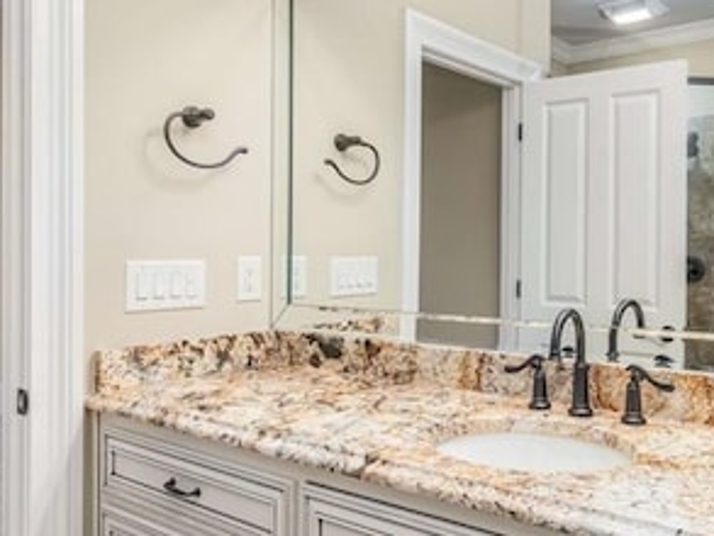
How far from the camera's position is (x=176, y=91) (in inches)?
76.0

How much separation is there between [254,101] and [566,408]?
1.22 m

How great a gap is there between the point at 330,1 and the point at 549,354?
120 centimetres

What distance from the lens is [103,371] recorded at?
1.79 m

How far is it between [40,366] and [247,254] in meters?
0.59

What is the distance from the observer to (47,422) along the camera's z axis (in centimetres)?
173

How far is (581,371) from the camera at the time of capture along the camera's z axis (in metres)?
1.42

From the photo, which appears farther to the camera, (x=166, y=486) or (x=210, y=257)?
(x=210, y=257)

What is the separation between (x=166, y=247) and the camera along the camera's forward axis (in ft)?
6.30

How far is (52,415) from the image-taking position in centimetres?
174

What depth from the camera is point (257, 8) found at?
6.90ft

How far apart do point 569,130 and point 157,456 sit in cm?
114

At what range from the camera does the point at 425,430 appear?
1363 millimetres

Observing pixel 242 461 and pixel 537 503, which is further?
pixel 242 461

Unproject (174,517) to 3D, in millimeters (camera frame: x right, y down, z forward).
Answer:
(-351, 497, 1543)

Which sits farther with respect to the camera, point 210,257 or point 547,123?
point 210,257

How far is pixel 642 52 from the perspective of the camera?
148 centimetres

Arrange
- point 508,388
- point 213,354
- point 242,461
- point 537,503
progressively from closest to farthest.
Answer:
point 537,503, point 242,461, point 508,388, point 213,354

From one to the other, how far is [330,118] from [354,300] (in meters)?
0.53

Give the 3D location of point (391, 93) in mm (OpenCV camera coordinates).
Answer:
(105, -490, 2020)

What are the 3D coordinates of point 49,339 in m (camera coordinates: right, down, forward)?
(-0.66, 0.15, 1.73)

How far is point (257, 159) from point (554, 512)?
1.45 m

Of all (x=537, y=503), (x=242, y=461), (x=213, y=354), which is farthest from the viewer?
(x=213, y=354)
